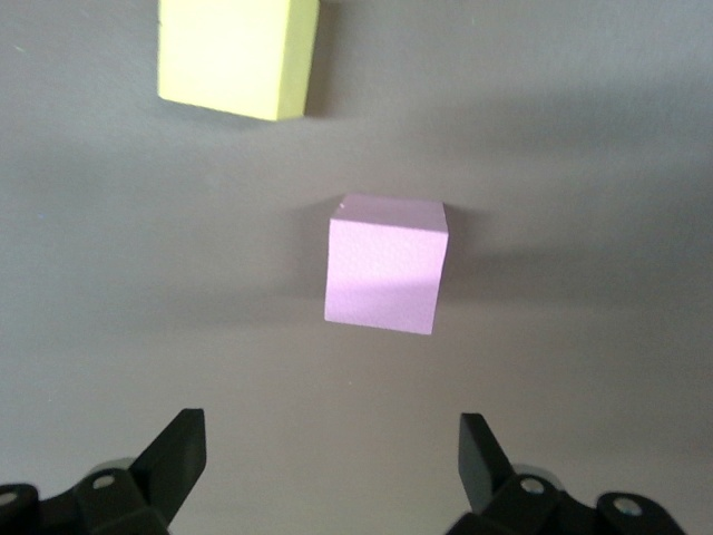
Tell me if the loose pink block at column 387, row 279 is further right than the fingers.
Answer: yes
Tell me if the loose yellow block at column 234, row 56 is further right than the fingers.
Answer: no
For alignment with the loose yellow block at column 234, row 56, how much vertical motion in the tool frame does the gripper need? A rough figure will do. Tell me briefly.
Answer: Should be 6 inches up.
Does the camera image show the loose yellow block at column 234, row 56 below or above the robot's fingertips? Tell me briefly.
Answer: The loose yellow block at column 234, row 56 appears above the robot's fingertips in the camera image.
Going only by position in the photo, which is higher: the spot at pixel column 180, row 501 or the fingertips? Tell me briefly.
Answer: In the photo, the fingertips appear higher than the spot at pixel column 180, row 501.
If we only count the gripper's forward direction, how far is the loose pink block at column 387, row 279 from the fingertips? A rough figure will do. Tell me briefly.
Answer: It's 3 inches.
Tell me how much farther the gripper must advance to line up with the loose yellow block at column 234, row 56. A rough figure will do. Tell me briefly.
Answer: Around 2 inches to go.
